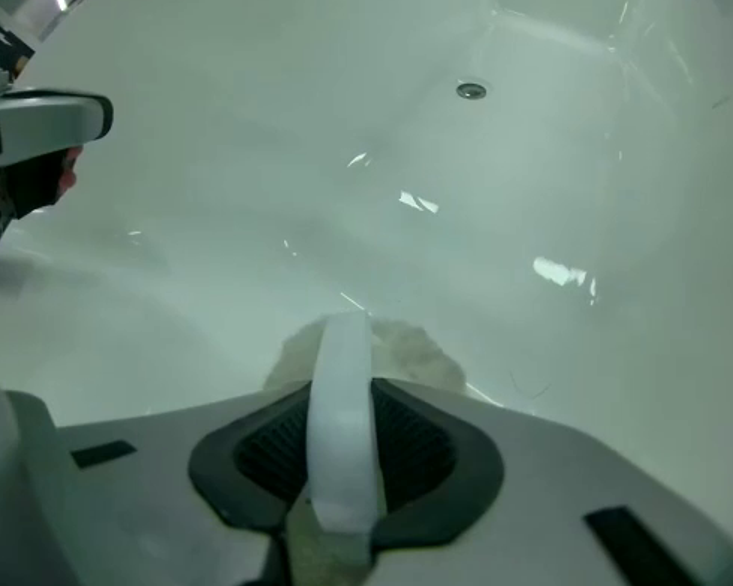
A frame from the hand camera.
Query: Along the viewing direction, how far away is the drain? I need it in centimetres. A rough figure will do. Format: JSON
Result: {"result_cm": 34}
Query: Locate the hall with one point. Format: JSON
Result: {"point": null}
